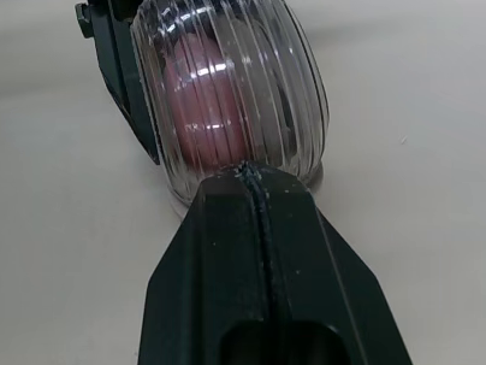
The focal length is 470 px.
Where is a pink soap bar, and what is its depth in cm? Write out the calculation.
Location: (205, 107)
Edge pixels: (171, 109), (233, 94)
Size in pixels = √((233 − 171)² + (109 − 94)²) = 64 px
Physical size ≈ 1.6 cm
Depth = focal length × physical size / size in pixels = 470 × 1.6 / 64 = 11.8 cm
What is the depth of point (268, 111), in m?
0.118
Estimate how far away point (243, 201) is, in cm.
7.4
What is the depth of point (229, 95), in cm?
11.7
